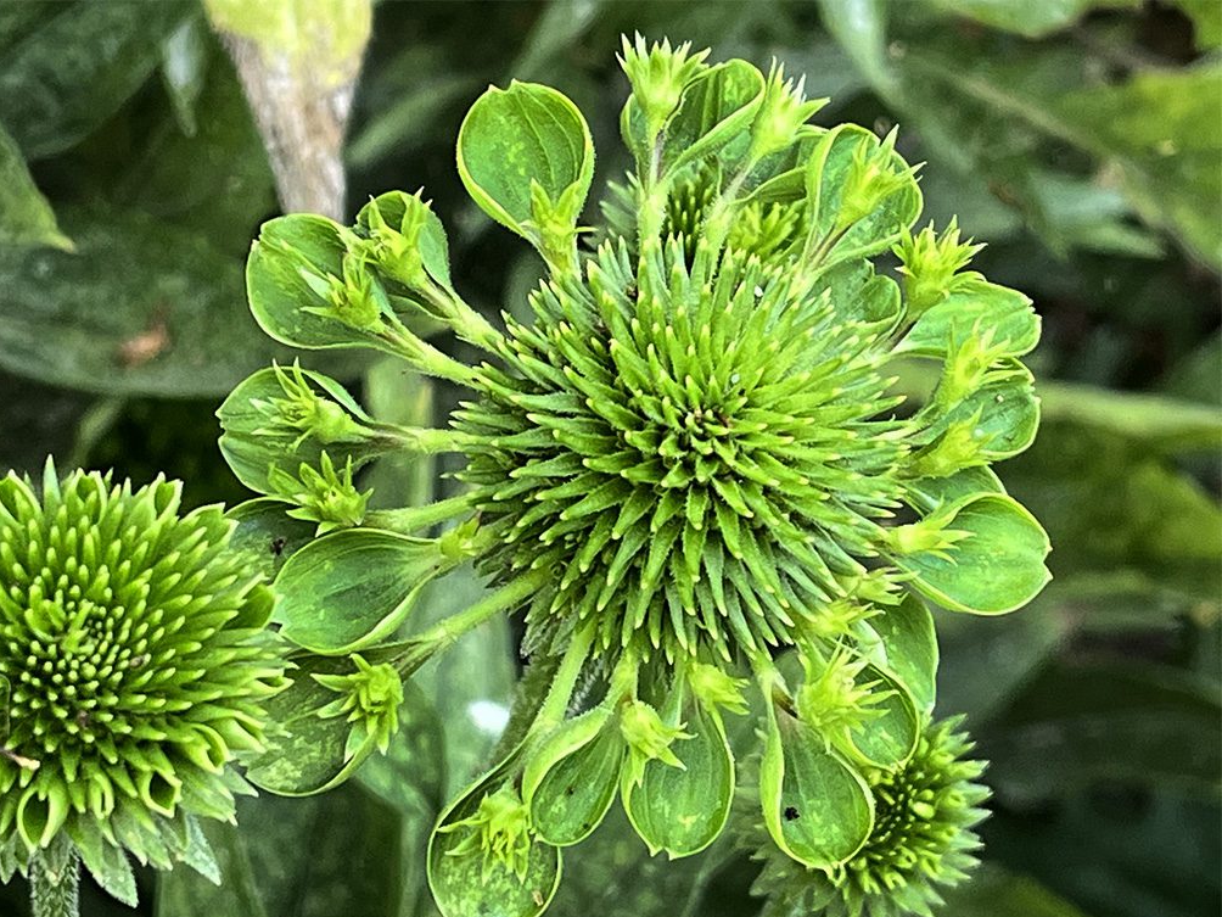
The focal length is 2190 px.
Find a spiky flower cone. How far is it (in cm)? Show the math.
Position in the image: (665, 462)
Opposite edges: (650, 849), (672, 45)
Size in pixels = sqrt((672 - 650)**2 + (849 - 45)**2) = 804 px
True size ~ 6.4 cm
Distance from the camera = focal length * true size / size in pixels = 2190 * 6.4 / 804 = 17.4 cm
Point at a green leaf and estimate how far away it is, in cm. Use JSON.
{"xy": [110, 313], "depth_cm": 25.1}
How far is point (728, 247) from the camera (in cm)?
17.6
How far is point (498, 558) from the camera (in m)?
0.18
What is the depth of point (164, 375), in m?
0.24
